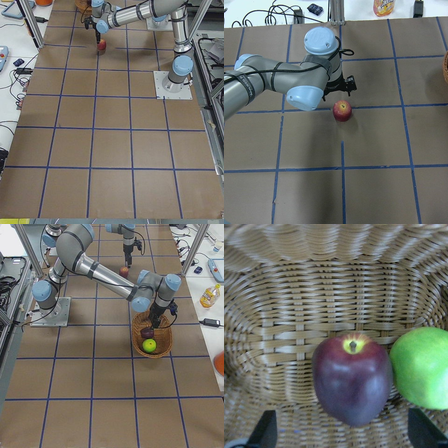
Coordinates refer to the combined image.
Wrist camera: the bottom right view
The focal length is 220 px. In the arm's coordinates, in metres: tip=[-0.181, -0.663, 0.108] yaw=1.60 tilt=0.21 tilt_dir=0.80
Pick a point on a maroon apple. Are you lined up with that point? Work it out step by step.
Maroon apple: at (351, 380)
Spot straight below the gripper: (333, 395)
Offset right in the image ≈ 0.014 m
Offset up in the image ≈ 0.015 m
Image right, in the arm's axes = (cos(yaw), sin(yaw)) = (cos(1.60), sin(1.60)) = (-0.029, 1.000)
Image up, in the arm's axes = (-sin(yaw), cos(yaw)) = (-1.000, -0.029)
Move = offset right * image right + offset up * image up = 0.014 * (-0.029, 1.000) + 0.015 * (-1.000, -0.029) = (-0.015, 0.014) m
Target = tip + move = (-0.181, -0.663) + (-0.015, 0.014) = (-0.196, -0.649) m
Length of the move = sqrt((-0.015)^2 + 0.014^2) = 0.021 m
Lined up (within 0.02 m)? 0.021 >= 0.02, so no
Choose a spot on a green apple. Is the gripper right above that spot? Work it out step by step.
Green apple: at (434, 366)
Spot straight below the gripper: (333, 395)
Offset right in the image ≈ 0.093 m
Offset up in the image ≈ 0.019 m
Image right, in the arm's axes = (cos(yaw), sin(yaw)) = (cos(1.60), sin(1.60)) = (-0.029, 1.000)
Image up, in the arm's axes = (-sin(yaw), cos(yaw)) = (-1.000, -0.029)
Move = offset right * image right + offset up * image up = 0.093 * (-0.029, 1.000) + 0.019 * (-1.000, -0.029) = (-0.022, 0.092) m
Target = tip + move = (-0.181, -0.663) + (-0.022, 0.092) = (-0.203, -0.571) m
Length of the move = sqrt((-0.022)^2 + 0.092^2) = 0.095 m
Lined up (within 0.02 m)? 0.095 >= 0.02, so no
